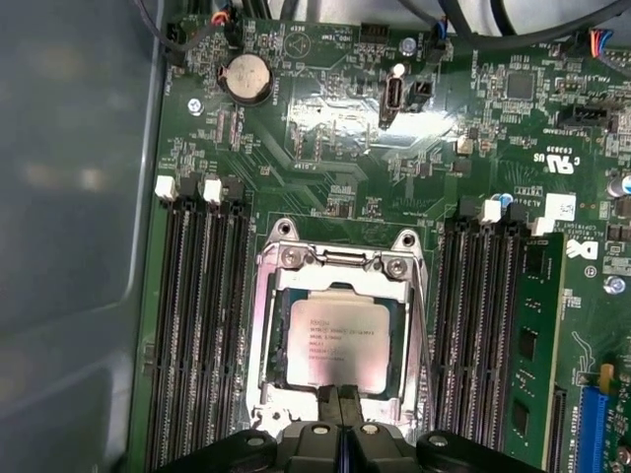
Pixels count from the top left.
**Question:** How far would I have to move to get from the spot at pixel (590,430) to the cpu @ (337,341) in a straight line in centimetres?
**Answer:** 11.6

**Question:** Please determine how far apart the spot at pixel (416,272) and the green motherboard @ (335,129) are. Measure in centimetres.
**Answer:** 7.4

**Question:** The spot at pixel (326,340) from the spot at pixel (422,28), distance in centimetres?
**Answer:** 14.8

